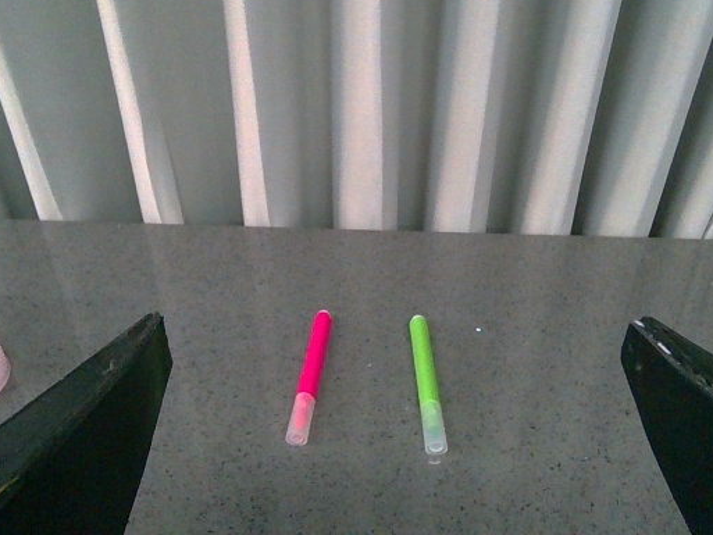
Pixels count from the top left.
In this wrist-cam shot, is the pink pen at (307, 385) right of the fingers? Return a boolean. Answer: false
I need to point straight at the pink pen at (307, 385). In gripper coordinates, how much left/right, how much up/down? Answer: left by 3.5 centimeters, down by 26.3 centimeters
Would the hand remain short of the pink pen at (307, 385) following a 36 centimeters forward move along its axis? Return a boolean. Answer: false
